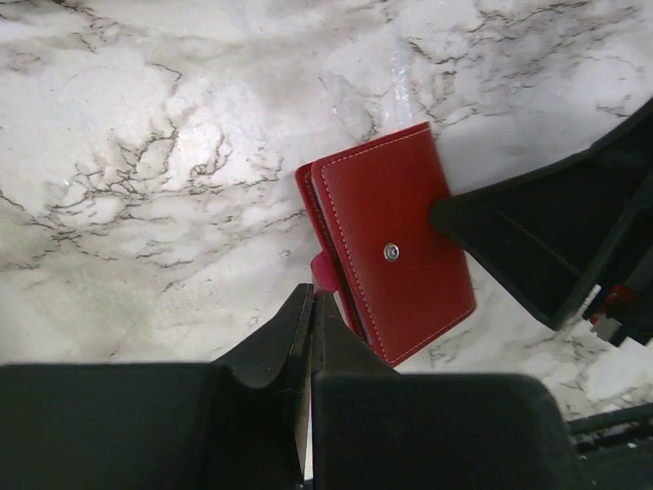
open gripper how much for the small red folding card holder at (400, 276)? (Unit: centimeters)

6.8 cm, roughly.

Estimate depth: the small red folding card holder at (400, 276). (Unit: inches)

Maybe 7.6 in.

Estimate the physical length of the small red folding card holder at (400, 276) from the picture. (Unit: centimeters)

I make the small red folding card holder at (400, 276) about 10.3 cm.

